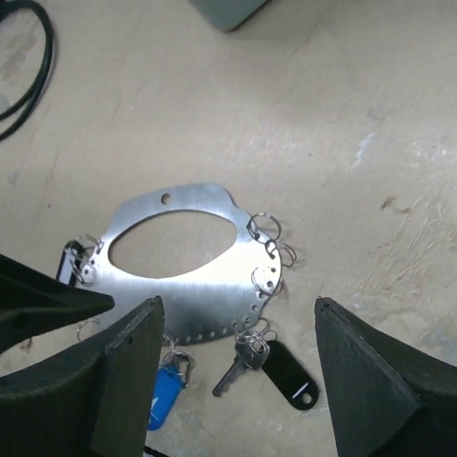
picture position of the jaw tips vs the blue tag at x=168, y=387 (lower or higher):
higher
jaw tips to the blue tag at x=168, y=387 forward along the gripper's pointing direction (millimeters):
38
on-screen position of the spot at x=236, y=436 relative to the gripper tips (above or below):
below
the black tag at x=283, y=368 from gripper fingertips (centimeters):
13.2
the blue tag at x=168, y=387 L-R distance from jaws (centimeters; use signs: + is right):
-5.2
